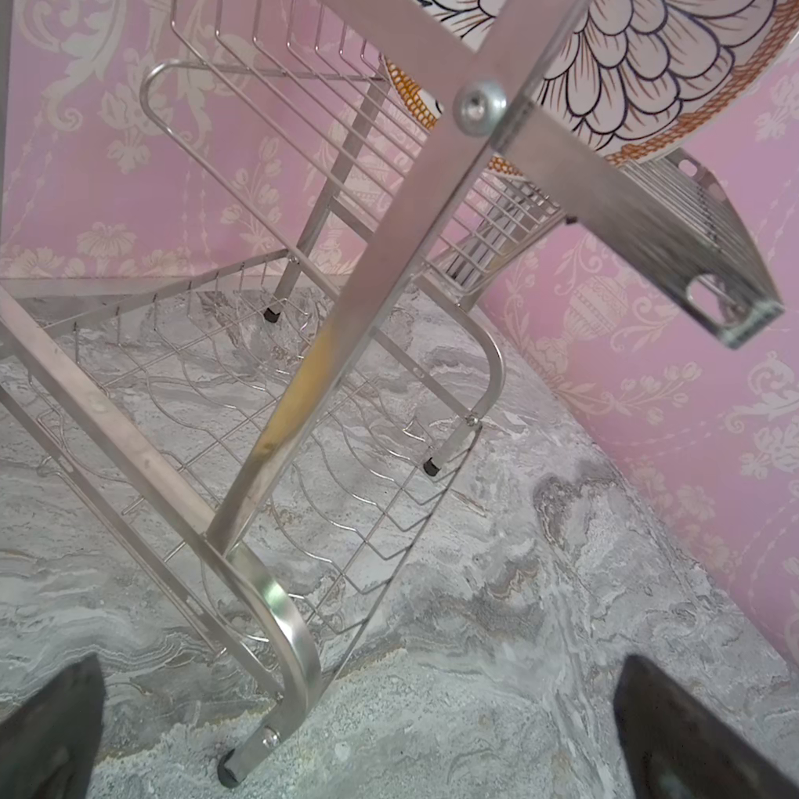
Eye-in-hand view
The dish rack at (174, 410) - right of the hand or not?
no
How far ahead of the fingertips is the dish rack, measured along the gripper's pointing direction? Report lengths in centimetres. Digits only.
32.1
